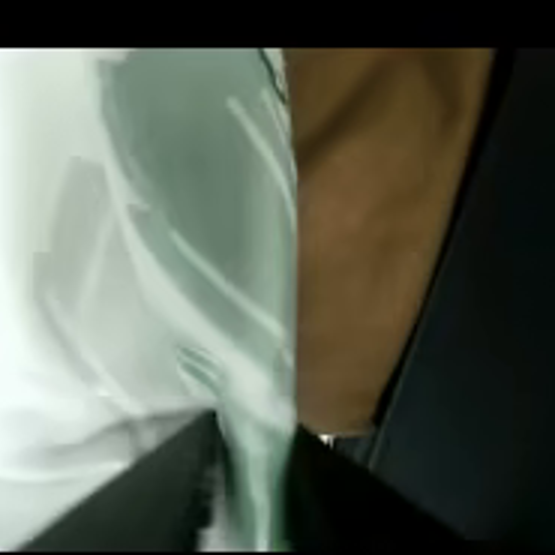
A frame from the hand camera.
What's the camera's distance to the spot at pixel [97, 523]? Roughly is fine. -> about 5 inches
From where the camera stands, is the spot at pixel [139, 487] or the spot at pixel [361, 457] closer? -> the spot at pixel [139, 487]
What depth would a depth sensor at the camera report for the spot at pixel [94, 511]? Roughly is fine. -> about 5 inches
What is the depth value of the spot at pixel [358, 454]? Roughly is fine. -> about 14 inches
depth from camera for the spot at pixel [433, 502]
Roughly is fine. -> about 14 inches
